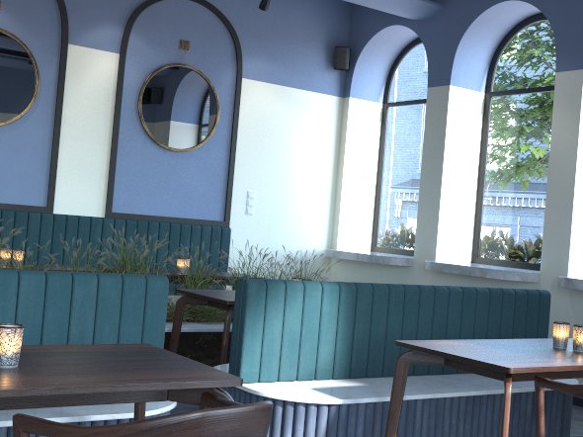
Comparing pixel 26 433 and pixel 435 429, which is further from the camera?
pixel 435 429

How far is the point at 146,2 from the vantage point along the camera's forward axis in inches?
331

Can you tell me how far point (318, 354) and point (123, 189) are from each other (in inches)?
173

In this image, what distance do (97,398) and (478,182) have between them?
6.46m

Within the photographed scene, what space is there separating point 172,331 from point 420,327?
1.74 metres

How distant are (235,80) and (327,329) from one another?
195 inches

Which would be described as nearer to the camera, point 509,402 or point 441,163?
point 509,402

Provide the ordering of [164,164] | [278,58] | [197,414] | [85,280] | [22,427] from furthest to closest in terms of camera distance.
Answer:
[278,58]
[164,164]
[85,280]
[22,427]
[197,414]

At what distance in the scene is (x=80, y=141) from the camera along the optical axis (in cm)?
815

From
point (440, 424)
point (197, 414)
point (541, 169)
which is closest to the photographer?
point (197, 414)

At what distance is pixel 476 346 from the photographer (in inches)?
152

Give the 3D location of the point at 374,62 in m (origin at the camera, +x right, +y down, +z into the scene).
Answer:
(0.92, -1.73, 9.66)

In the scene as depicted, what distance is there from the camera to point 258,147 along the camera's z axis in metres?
9.15

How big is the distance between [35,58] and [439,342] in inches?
209

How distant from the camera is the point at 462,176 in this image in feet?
27.6

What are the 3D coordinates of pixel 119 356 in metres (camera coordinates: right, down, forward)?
(-0.56, 0.45, 2.91)

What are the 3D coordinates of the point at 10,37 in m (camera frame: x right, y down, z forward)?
(-2.41, -1.56, 7.77)

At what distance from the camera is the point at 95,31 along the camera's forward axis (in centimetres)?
818

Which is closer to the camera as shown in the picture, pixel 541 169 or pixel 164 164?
pixel 541 169

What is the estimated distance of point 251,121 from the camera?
9.09 metres

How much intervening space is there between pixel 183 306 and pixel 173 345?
26 cm

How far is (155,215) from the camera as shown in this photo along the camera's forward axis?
8.57 metres

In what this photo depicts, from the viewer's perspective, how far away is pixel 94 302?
382cm
